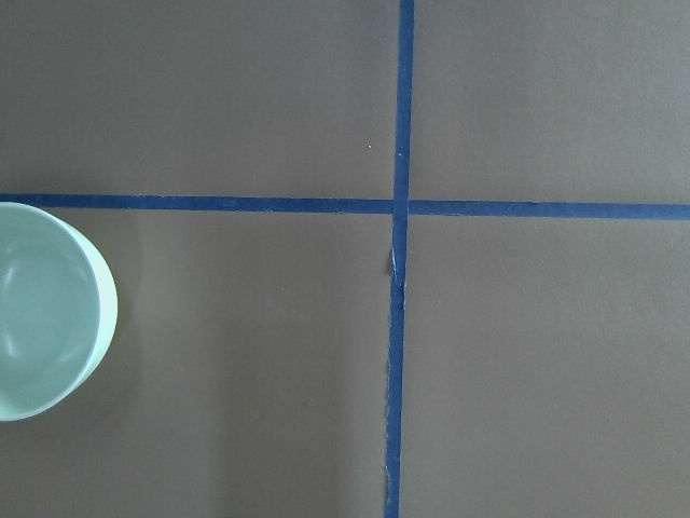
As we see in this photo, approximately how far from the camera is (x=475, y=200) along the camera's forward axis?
0.342 m

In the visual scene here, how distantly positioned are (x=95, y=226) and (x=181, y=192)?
0.071 m

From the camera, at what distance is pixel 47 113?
0.369 m

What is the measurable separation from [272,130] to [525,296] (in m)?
0.210

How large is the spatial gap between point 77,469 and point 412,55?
384mm

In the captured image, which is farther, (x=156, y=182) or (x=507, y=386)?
(x=156, y=182)

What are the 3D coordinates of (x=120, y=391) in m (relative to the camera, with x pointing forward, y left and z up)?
(0.363, 0.165, -0.097)

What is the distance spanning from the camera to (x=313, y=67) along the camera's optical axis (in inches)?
13.86

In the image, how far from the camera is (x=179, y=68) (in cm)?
36.1

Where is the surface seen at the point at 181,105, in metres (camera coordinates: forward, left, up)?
(0.360, 0.119, 0.110)

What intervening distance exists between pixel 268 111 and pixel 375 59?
8.3 cm

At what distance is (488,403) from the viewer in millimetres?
340

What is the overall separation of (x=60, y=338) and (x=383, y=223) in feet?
0.800

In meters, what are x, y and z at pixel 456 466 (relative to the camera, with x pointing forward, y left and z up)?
(0.342, -0.076, -0.143)

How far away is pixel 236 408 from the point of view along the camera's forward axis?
1.164 ft

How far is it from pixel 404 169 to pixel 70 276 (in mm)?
250

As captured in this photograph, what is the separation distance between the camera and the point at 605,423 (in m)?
0.334

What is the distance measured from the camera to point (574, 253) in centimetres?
33.6

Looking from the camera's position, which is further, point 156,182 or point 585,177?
point 156,182

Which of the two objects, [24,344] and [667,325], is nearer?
[667,325]

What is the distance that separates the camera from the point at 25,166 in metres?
0.371
